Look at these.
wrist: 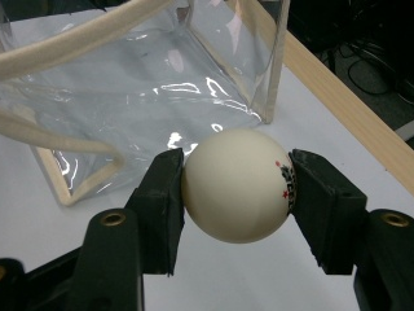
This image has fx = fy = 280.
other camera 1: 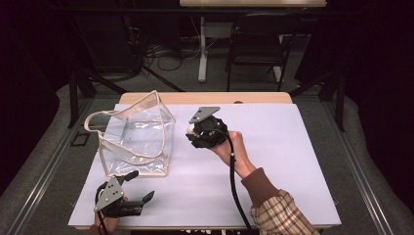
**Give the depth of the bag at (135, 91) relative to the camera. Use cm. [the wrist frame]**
34.0

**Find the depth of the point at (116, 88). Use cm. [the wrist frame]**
33.7

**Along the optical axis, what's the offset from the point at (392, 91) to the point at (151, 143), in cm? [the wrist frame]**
-116.1

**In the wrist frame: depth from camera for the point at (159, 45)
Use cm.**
39.0

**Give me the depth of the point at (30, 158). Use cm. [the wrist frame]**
27.2

